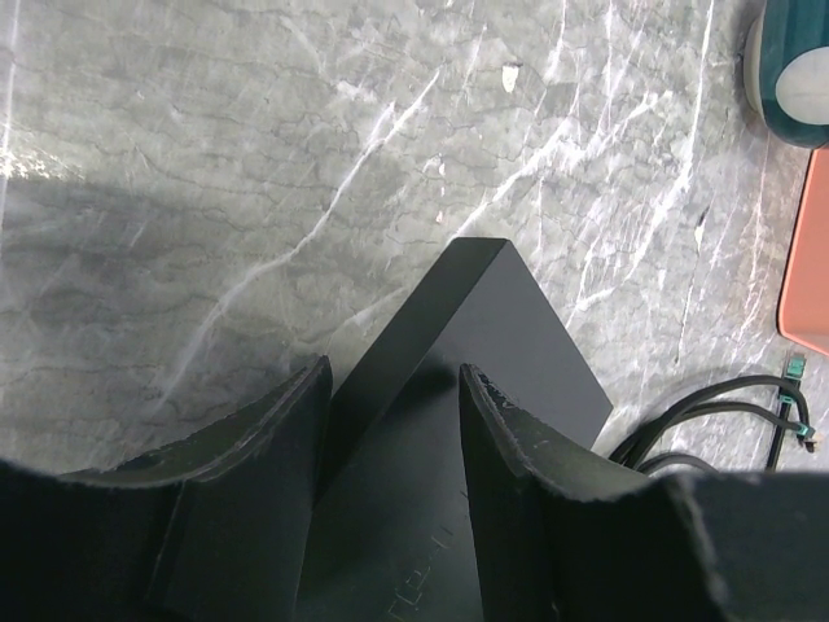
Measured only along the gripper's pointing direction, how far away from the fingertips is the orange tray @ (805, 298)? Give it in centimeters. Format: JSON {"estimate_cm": 17.4}
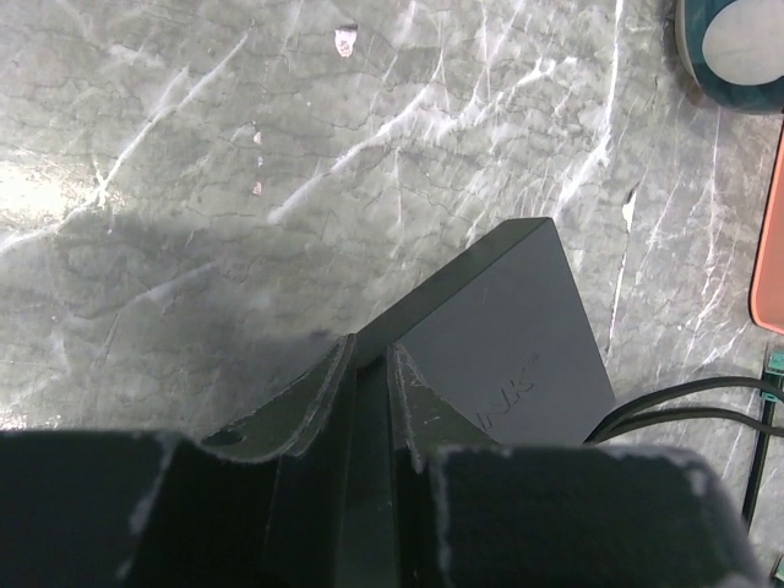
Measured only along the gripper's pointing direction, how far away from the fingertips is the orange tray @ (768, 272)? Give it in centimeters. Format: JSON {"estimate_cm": 14.7}
